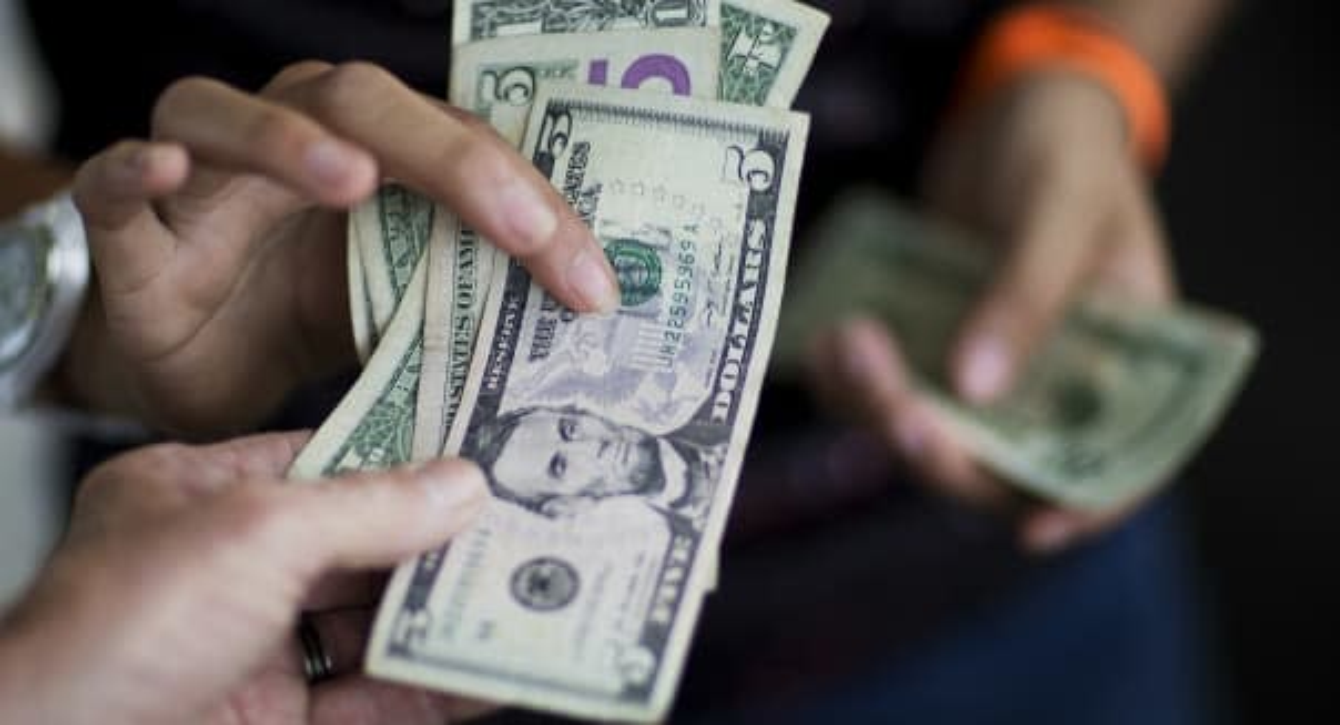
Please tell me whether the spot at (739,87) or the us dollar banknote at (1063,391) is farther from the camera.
The us dollar banknote at (1063,391)
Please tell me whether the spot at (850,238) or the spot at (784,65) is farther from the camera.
The spot at (850,238)
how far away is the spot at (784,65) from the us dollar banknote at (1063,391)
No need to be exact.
About 290 millimeters
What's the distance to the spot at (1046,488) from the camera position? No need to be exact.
About 611 millimeters
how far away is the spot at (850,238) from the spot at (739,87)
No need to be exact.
About 298 millimeters
